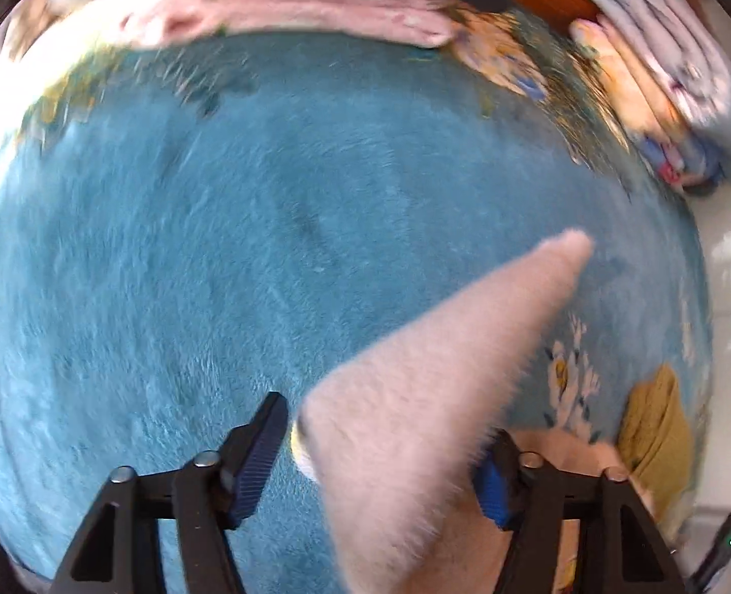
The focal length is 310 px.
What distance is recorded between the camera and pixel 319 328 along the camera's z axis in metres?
0.16

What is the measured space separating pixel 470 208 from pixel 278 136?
140mm

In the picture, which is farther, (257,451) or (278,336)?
(278,336)

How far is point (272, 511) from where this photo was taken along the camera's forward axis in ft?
0.41

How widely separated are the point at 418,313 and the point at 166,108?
8.33 inches

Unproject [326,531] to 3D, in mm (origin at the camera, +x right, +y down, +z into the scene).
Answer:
(-21, 125, 133)

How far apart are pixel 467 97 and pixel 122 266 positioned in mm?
309

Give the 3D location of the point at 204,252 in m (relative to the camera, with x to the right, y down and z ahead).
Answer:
(-0.081, -0.023, 0.143)

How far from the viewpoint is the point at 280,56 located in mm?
185

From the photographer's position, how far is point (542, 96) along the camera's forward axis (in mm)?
319

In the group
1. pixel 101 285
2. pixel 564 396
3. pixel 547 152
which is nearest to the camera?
pixel 101 285

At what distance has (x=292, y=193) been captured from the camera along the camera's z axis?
0.17 m

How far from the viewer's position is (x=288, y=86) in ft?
0.59

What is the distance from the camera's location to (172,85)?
150 millimetres

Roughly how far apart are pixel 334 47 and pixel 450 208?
177 millimetres

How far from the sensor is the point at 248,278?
0.15 m

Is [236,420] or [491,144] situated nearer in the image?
[236,420]

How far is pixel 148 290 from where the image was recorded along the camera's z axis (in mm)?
128

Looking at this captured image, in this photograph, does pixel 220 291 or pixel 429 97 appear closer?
pixel 220 291

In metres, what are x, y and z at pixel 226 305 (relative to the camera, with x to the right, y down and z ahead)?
(-0.067, 0.004, 0.142)

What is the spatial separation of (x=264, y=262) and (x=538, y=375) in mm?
203

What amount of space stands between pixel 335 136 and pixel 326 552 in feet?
0.82

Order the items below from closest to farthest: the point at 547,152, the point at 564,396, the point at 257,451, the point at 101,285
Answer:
the point at 257,451, the point at 101,285, the point at 564,396, the point at 547,152
